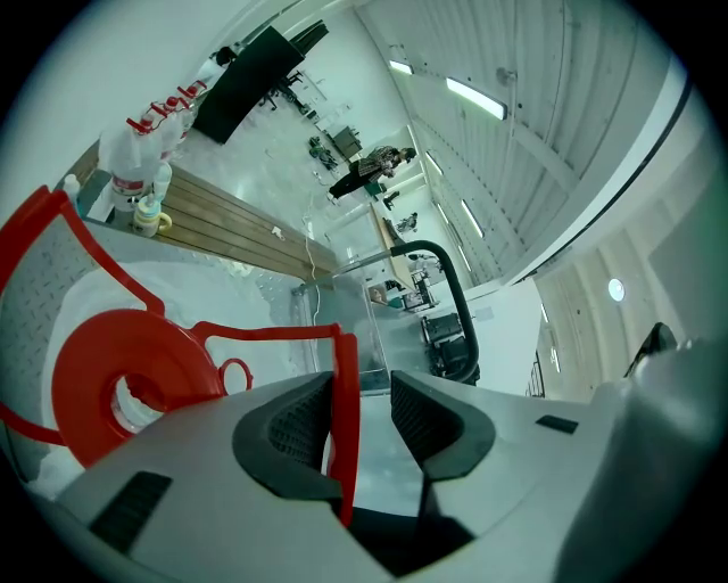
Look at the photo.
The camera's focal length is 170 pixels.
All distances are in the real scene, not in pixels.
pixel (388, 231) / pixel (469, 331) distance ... 182cm
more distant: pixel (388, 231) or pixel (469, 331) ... pixel (388, 231)
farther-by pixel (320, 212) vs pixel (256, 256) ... 127cm
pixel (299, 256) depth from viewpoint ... 140cm
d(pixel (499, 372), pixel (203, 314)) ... 456cm
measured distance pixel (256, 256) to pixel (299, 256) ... 46cm
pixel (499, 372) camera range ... 290cm
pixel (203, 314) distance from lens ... 39cm
